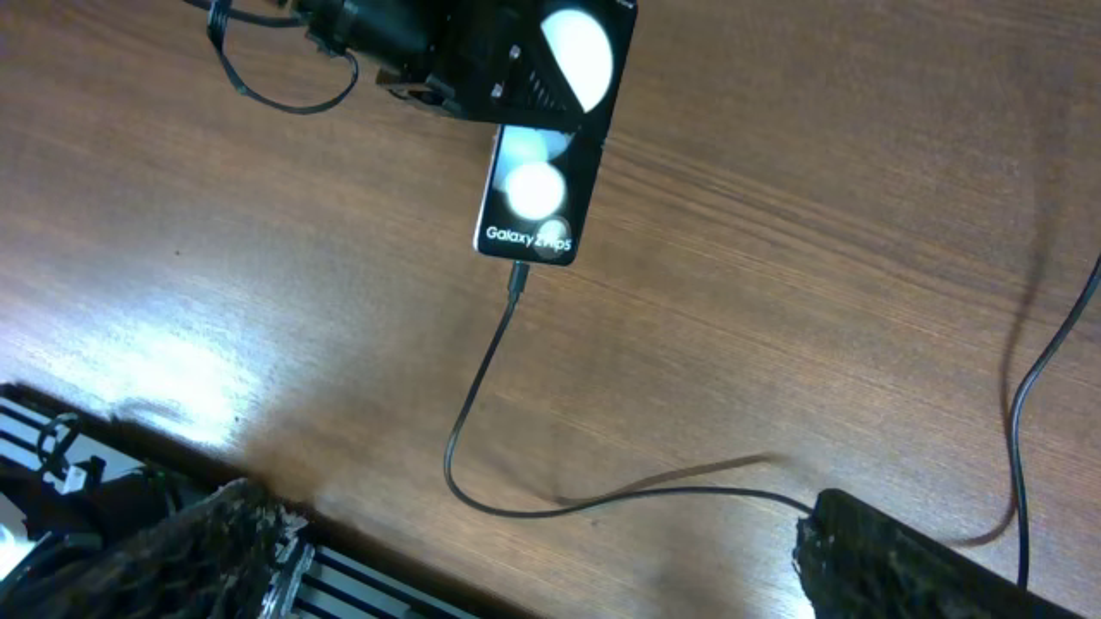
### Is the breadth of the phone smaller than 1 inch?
no

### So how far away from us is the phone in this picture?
12.9 inches

